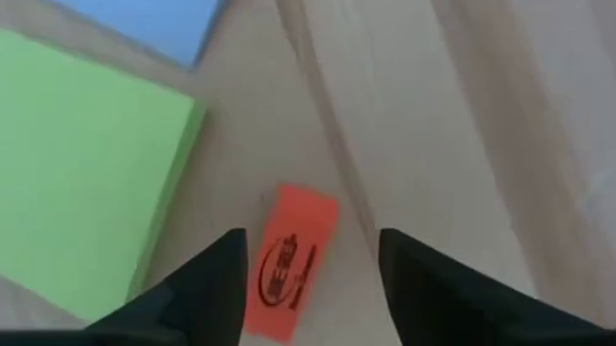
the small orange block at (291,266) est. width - 19 mm.
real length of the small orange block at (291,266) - 50 mm.
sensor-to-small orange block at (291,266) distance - 129 mm.
